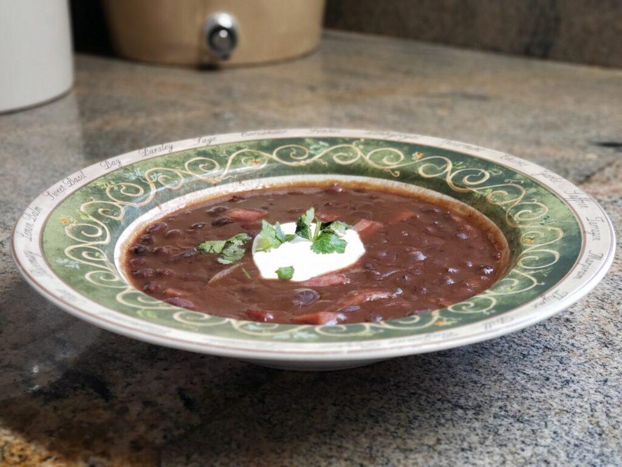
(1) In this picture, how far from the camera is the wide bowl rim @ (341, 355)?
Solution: 0.423 meters
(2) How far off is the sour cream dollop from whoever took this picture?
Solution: 0.513 meters
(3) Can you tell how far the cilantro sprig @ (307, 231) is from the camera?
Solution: 0.523 meters
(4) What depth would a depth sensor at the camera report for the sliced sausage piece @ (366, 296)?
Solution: 0.482 meters
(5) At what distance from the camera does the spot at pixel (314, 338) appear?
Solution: 0.435 meters
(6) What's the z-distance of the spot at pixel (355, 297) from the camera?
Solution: 0.483 meters
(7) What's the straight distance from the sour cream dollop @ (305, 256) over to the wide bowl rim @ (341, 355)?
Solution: 0.097 meters
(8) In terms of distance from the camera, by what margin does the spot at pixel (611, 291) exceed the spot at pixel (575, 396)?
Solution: 0.086 meters
